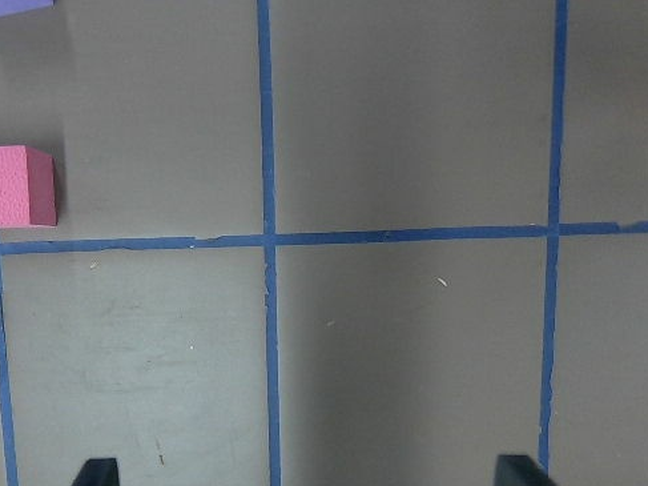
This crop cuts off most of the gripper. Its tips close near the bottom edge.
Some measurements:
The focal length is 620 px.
To reach the pinkish-red block at (3, 185), how far do I go left or right, up or down, forward or back?
Reaching the pinkish-red block at (3, 185) means the fingers travel 21.3 centimeters to the left, 7.1 centimeters up and 32.7 centimeters forward.

